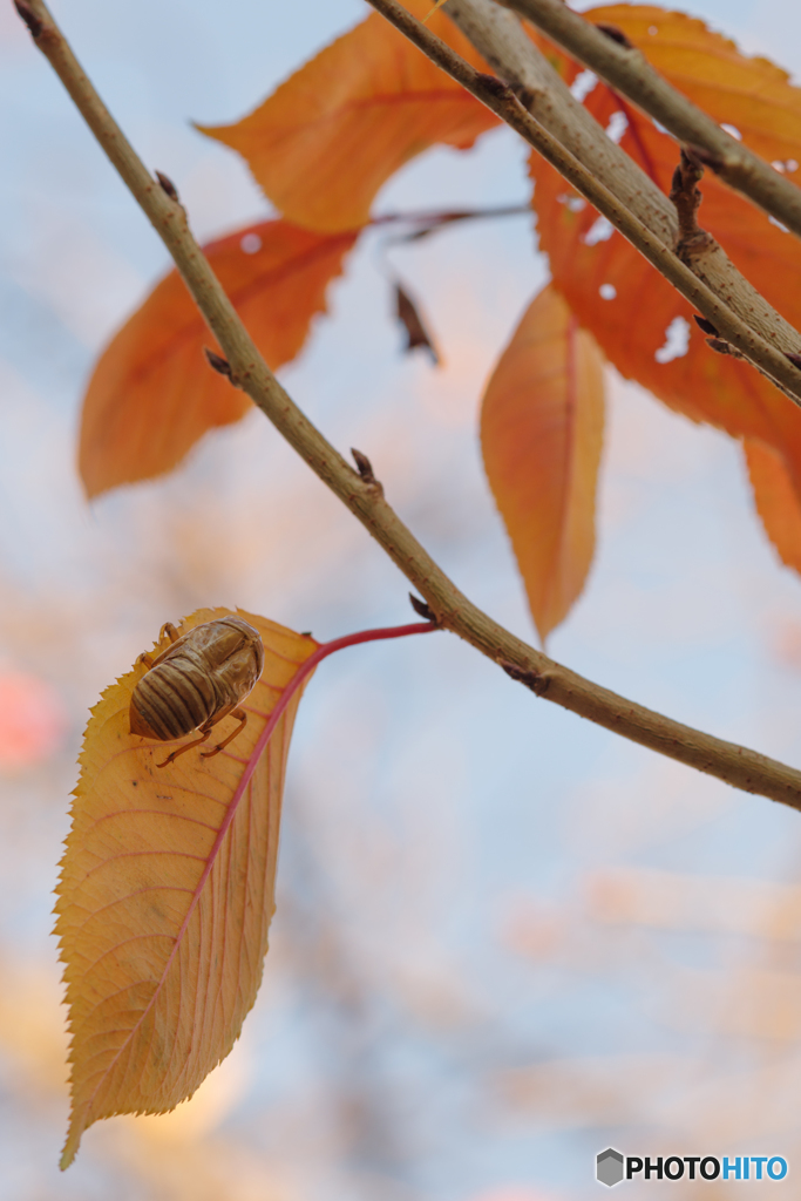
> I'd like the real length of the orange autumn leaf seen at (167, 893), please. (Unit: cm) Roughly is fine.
Looks like 8 cm.
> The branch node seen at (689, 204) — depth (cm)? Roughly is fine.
It's about 16 cm away.
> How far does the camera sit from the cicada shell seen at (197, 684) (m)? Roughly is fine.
I'd say 0.20 m.
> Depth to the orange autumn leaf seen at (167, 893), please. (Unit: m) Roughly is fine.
Its depth is about 0.19 m.
